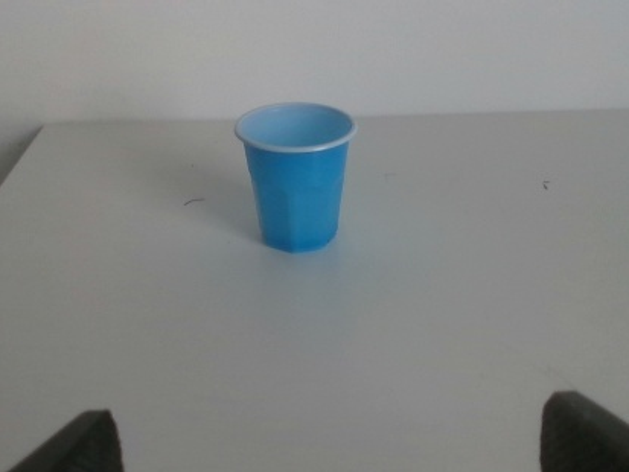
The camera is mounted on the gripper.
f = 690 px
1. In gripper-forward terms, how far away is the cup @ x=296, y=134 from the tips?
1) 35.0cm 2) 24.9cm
1) 35.0cm
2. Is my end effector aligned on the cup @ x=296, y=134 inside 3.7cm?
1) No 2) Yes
2) Yes
